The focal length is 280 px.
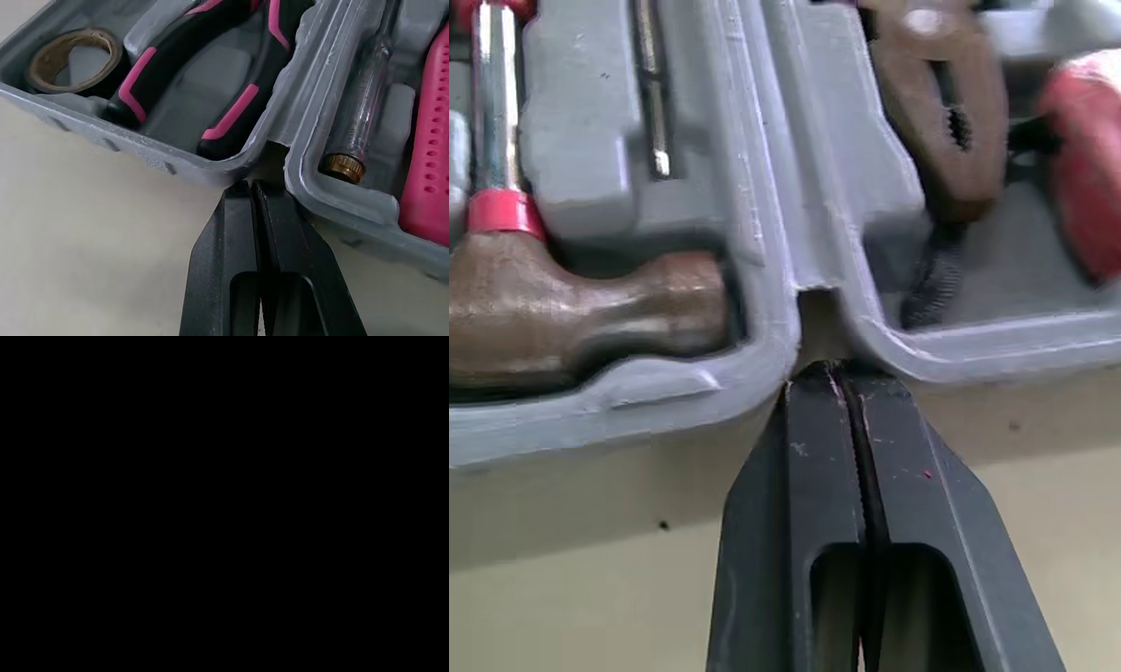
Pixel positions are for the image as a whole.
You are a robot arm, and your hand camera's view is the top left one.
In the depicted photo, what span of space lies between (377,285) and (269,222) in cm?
4.5

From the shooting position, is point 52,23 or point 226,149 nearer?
point 226,149

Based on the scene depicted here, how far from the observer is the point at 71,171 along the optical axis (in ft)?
0.361

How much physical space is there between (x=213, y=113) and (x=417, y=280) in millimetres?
91

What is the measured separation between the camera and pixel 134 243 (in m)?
0.097

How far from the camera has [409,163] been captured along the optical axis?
9.7 centimetres

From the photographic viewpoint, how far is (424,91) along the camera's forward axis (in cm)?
10.3

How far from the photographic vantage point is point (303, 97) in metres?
0.096

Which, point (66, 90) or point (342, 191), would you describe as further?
point (66, 90)

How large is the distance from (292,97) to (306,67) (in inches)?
0.61

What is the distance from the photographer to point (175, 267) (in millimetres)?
93

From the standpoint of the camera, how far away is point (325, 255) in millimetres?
65

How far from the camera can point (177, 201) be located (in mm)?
102

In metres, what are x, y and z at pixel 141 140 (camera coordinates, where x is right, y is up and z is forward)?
(-0.029, 0.009, 0.094)

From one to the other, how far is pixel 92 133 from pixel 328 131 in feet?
0.280

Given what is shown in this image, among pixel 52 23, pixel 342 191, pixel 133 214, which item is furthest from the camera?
pixel 52 23

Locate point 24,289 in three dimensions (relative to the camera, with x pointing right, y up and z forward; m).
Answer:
(-0.068, -0.041, 0.092)
